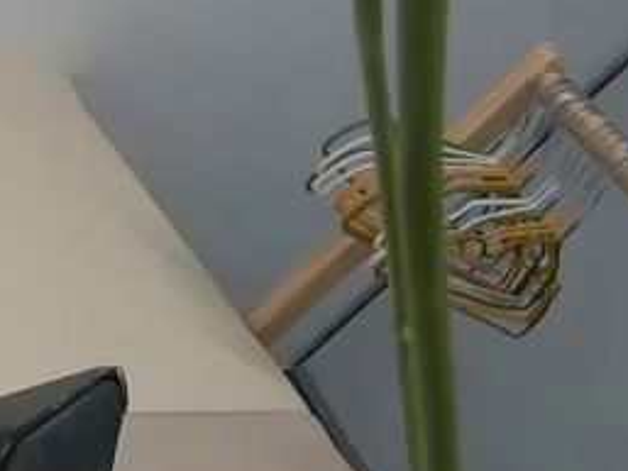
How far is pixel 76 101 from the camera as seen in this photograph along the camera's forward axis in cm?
88.0

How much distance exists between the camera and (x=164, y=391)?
1.883 feet

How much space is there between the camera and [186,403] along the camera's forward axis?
0.58 m

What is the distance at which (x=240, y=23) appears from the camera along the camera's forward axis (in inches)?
37.60

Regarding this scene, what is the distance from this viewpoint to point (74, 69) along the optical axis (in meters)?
0.87

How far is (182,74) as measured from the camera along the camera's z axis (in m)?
0.96

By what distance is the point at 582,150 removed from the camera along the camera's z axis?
0.75 metres

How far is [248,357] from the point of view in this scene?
731 mm

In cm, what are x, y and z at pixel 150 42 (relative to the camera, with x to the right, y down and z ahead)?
(-14.9, -17.3, 90.3)

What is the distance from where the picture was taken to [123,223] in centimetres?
74.1

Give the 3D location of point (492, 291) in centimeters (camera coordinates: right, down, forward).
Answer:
(14.8, 4.8, 79.8)

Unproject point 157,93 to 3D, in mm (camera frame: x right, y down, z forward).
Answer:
(-152, -135, 961)
